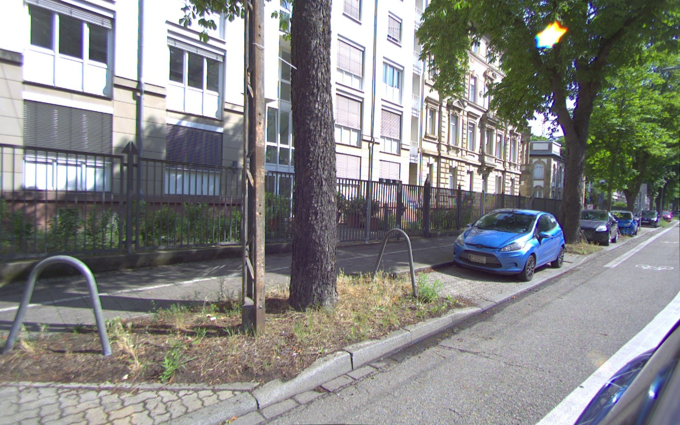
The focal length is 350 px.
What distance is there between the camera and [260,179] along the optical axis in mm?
3455

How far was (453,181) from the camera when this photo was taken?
27.3 metres

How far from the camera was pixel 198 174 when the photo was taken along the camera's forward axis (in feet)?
43.6

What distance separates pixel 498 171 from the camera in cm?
3306

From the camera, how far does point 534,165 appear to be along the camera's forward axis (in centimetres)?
4550

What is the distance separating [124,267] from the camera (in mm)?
6398

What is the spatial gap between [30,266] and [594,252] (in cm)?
1429

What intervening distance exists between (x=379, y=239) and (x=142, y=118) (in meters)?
8.90

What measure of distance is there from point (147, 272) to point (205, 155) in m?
8.16

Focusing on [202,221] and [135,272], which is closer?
[135,272]

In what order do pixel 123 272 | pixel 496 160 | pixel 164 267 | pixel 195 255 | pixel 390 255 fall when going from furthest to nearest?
pixel 496 160 → pixel 390 255 → pixel 195 255 → pixel 164 267 → pixel 123 272

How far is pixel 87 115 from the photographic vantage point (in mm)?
10904

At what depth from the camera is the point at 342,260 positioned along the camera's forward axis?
796 centimetres

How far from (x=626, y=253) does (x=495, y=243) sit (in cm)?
820

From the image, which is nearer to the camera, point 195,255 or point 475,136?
point 195,255

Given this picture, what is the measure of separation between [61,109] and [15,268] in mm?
7101

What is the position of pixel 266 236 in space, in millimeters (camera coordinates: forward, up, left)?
(3486, -264, 687)

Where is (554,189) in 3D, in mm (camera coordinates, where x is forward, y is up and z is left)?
(46785, 2397, -29123)

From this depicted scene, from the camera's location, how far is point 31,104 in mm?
10002

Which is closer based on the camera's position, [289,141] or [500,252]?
[500,252]

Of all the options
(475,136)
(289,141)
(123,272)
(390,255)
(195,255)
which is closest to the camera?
(123,272)

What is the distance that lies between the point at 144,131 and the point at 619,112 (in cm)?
2346

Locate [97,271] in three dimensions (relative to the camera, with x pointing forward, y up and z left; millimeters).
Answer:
(6097, -1046, 4132)
